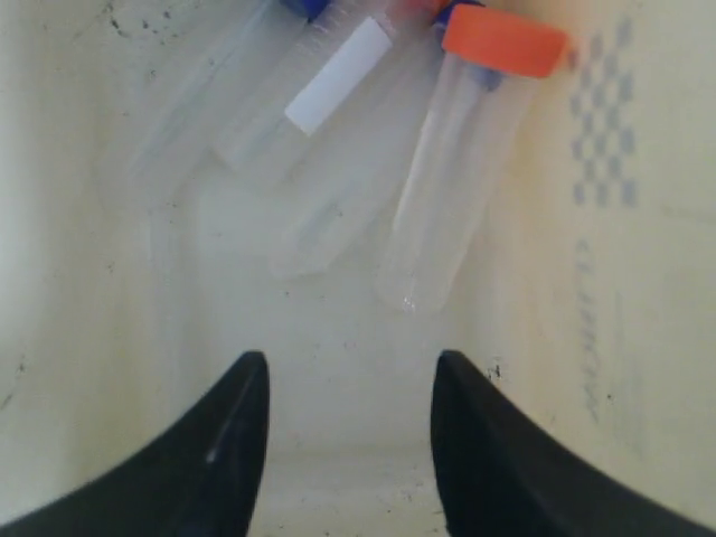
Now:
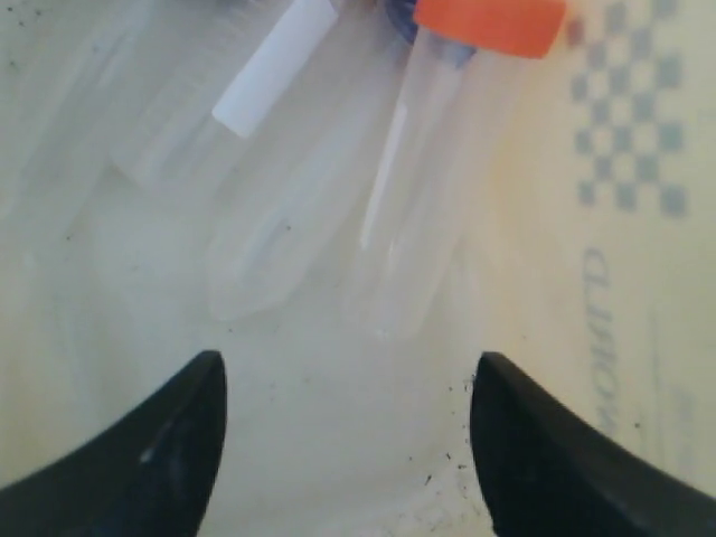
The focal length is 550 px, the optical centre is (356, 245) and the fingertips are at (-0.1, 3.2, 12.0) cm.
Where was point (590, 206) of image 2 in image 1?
[580, 203]
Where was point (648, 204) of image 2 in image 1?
[615, 197]
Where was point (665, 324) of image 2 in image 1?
[625, 302]
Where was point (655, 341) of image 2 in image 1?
[620, 318]
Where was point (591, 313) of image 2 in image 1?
[581, 298]
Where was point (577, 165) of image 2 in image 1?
[573, 168]
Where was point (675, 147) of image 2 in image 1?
[630, 149]
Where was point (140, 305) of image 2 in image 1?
[220, 265]
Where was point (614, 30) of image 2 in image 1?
[596, 57]
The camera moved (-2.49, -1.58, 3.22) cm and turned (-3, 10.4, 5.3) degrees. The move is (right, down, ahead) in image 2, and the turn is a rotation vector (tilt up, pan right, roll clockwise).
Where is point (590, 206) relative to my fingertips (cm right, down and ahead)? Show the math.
In image 1: (580, 203)
Lens distortion: small
Without the rotation = (580, 203) rotated by (3, -10.4, -5.3) degrees = (466, 162)
Parallax in x = 466 - 590 = -124 px
Pixels from centre = 466 - 356 = 110 px
Depth = (focal length · move right - pixels from centre · move ahead) / parallax = (550 · (-2.49) - 110 · 3.22) / (-124) = (-1369.5 - 354.2) / (-124) = -1723.7 / (-124) = 13.9 cm
Right of the camera = (x - centre x) · depth / focal length = (590 - 356) · 13.9 / 550 = 5.9 cm
Down from the camera = (y - centre y) · depth / focal length = (206 - 245) · 13.9 / 550 = -1.0 cm
From the fingertips = (right, down, depth) - fingertips = (5.9, -1.0, 13.9) - (-0.1, 3.2, 12.0) = (6.0, -4.2, 1.9) cm
Would the fingertips close on that exact spot? no
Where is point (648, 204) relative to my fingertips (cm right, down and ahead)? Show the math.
In image 1: (615, 197)
Lens distortion: small
Without the rotation = (615, 197) rotated by (3, -10.4, -5.3) degrees = (497, 154)
Parallax in x = 497 - 648 = -151 px
Pixels from centre = 497 - 356 = 141 px
Depth = (focal length · move right - pixels from centre · move ahead) / parallax = (550 · (-2.49) - 141 · 3.22) / (-151) = (-1369.5 - 454.02) / (-151) = -1823.52 / (-151) = 12.1 cm
Right of the camera = (x - centre x) · depth / focal length = (648 - 356) · 12.1 / 550 = 6.4 cm
Down from the camera = (y - centre y) · depth / focal length = (204 - 245) · 12.1 / 550 = -0.9 cm
From the fingertips = (right, down, depth) - fingertips = (6.4, -0.9, 12.1) - (-0.1, 3.2, 12.0) = (6.5, -4.1, 0.1) cm
Would the fingertips close on that exact spot? no
